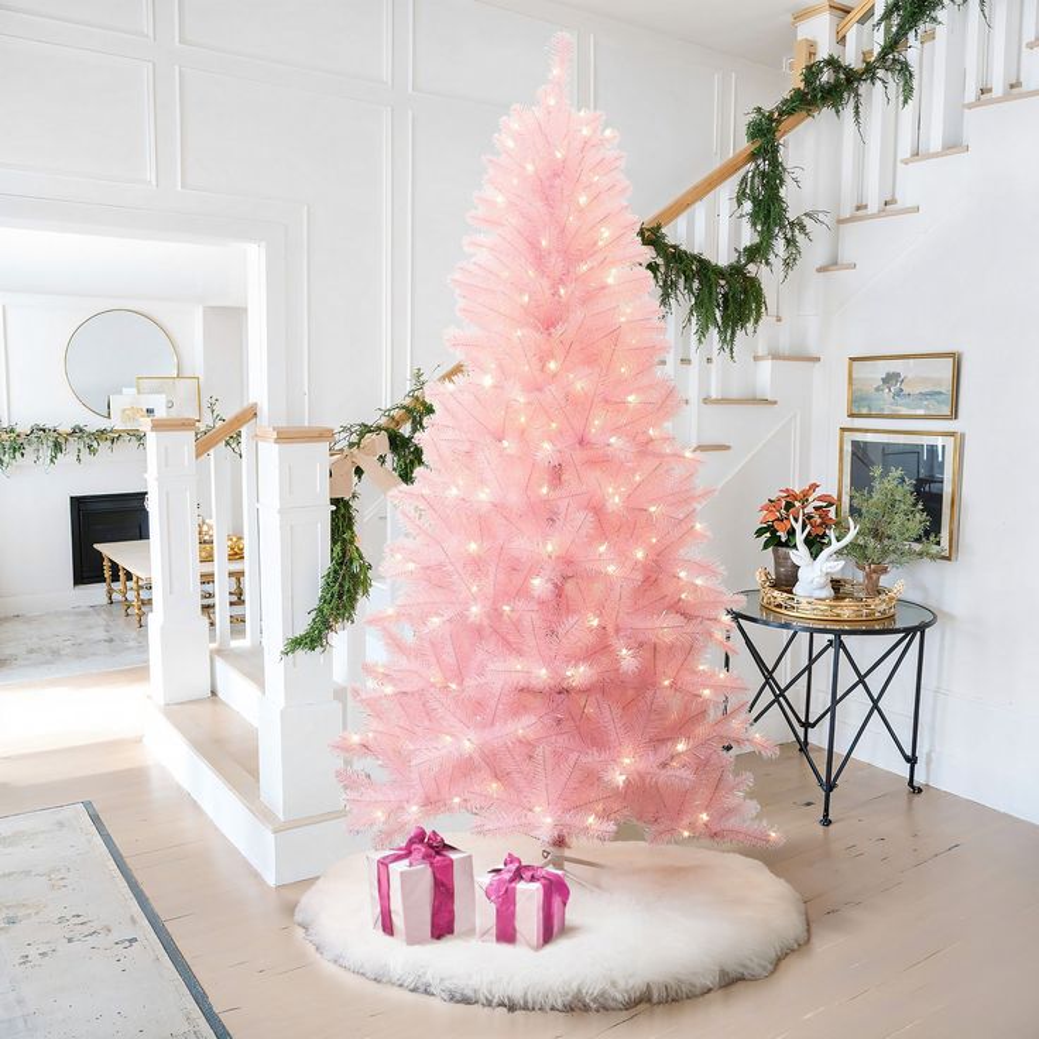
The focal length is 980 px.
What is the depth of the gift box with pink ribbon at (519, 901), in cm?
242.8
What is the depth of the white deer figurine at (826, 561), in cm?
343.4
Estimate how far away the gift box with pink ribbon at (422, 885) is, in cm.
247.1
